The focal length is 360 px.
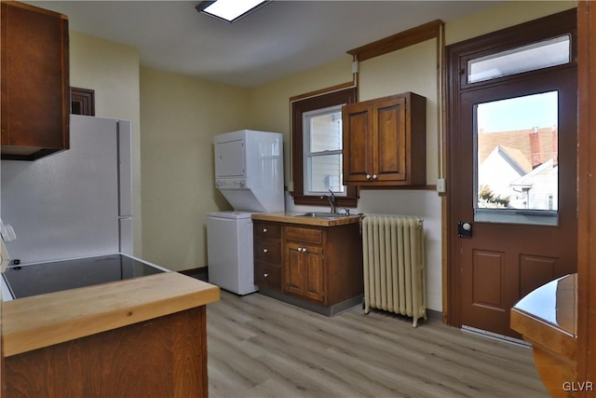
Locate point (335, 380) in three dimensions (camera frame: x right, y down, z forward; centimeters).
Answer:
(23, 112, 223)

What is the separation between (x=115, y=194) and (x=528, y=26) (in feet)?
9.91

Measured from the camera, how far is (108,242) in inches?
84.0

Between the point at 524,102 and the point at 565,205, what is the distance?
782 millimetres

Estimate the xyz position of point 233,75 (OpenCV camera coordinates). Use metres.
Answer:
(-0.78, -1.49, 4.36)

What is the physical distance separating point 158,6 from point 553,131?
9.74 ft

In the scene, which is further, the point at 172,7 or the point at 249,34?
the point at 249,34

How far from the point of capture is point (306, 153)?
4.27 m

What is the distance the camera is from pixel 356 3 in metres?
2.68

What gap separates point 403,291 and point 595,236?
2691 mm

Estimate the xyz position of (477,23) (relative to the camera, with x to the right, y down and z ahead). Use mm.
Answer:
(1410, -1377, 2840)

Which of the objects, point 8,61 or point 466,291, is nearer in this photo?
point 8,61

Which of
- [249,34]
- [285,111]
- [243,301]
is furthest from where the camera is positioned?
[285,111]

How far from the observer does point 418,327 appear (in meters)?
3.01

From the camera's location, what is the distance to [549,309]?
37.0 inches

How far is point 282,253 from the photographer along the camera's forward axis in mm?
3695

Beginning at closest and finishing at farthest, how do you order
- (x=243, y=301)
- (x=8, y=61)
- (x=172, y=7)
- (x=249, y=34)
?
(x=8, y=61), (x=172, y=7), (x=249, y=34), (x=243, y=301)

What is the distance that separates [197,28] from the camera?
3.06m

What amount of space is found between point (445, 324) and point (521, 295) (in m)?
0.66

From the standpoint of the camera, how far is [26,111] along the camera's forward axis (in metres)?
1.03

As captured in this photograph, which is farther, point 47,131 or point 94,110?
point 94,110

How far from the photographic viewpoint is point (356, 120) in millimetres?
3346

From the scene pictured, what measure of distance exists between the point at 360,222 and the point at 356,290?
0.69 meters
